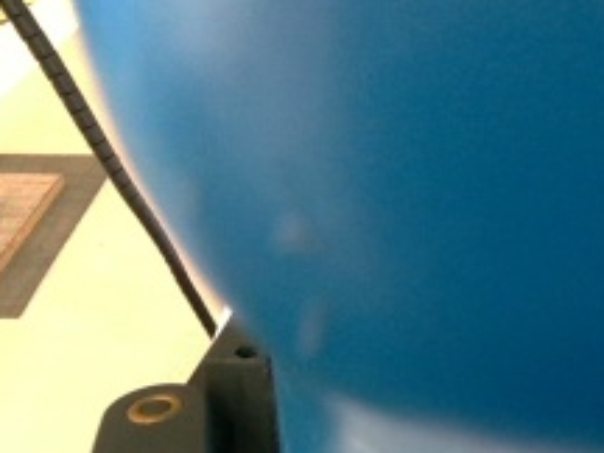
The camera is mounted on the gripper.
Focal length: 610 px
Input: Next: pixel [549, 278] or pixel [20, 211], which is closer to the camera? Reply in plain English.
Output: The closer one is pixel [549, 278].
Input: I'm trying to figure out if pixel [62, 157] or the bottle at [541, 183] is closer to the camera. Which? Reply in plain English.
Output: The bottle at [541, 183] is nearer the lens.
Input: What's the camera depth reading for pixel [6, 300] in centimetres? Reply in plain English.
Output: Around 71.4 cm.
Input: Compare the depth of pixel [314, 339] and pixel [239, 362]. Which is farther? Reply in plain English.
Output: Probably pixel [239, 362].
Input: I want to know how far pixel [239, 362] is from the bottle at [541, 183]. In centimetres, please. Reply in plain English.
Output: That's roughly 5.1 cm.
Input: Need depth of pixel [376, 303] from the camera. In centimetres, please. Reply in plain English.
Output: Somewhere near 5.4 cm.
